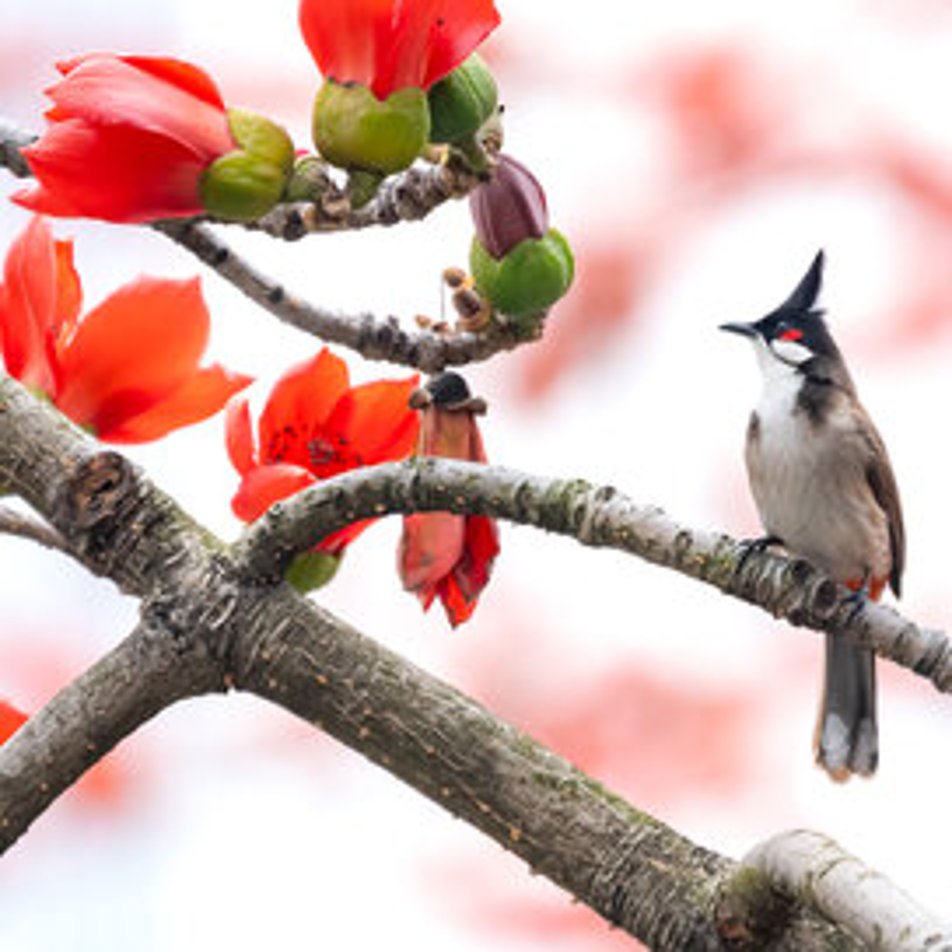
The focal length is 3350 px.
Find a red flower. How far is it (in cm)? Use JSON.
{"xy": [106, 344], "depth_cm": 120.9}
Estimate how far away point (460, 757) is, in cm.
107.4
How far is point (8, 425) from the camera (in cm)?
114.7
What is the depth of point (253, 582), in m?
1.100
